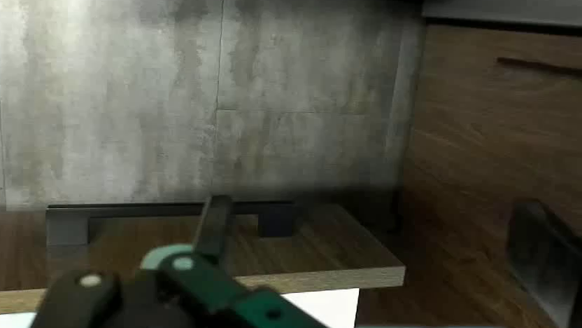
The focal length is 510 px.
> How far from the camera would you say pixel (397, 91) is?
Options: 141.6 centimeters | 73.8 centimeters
141.6 centimeters
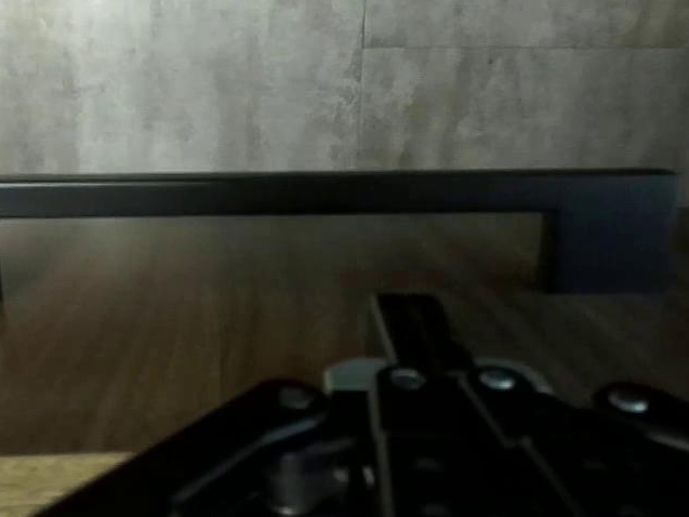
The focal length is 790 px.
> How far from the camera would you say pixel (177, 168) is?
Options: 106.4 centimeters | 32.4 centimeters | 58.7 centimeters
106.4 centimeters
